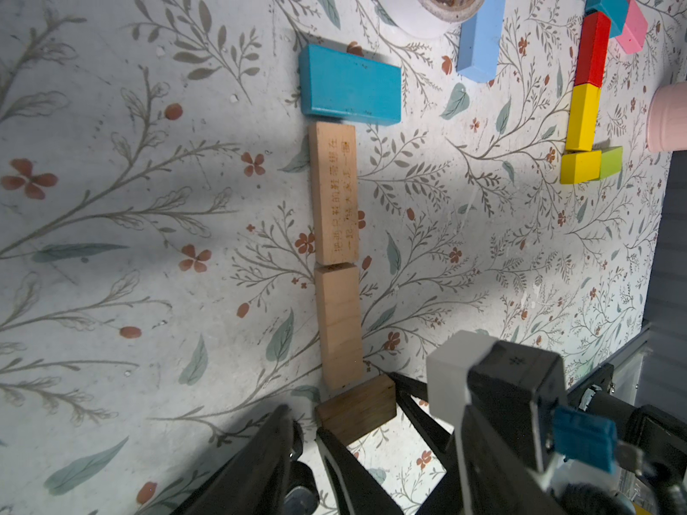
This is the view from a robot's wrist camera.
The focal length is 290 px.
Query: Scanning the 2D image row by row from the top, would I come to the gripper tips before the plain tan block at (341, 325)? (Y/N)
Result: N.
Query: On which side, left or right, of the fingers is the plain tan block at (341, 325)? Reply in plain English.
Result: The lateral correction needed for the plain tan block at (341, 325) is to the left.
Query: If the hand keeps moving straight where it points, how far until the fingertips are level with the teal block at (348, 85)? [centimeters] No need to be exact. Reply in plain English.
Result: Ignoring sideways offset, the teal block at (348, 85) is ahead of the fingertips along the approach axis by 12 centimeters.
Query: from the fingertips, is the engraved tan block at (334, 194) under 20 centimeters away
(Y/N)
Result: Y
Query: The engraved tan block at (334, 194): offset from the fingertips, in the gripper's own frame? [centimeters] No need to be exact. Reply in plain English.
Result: The hand-frame displacement from the fingertips to the engraved tan block at (334, 194) is 2 centimeters to the left, 4 centimeters up and 10 centimeters forward.
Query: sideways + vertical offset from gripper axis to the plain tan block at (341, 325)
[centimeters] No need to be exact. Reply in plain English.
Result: To center the plain tan block at (341, 325) on the tool axis, the gripper moves 2 centimeters to the left and 3 centimeters down.
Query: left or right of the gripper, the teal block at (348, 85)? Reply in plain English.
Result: Horizontally, the teal block at (348, 85) is offset from the gripper to the left.
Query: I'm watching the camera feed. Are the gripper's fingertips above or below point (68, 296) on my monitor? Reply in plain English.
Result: The gripper's fingertips appear below point (68, 296) in the camera image.
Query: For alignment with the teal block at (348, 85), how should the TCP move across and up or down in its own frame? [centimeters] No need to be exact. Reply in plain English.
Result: In the gripper's own frame, pointing the fingers straight at the teal block at (348, 85) calls for a shift of 1 centimeter to the left and 10 centimeters up.
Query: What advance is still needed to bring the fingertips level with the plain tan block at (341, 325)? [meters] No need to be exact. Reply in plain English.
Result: In the pointing direction, the distance still to close between the jaws and the plain tan block at (341, 325) is 0.08 meters.
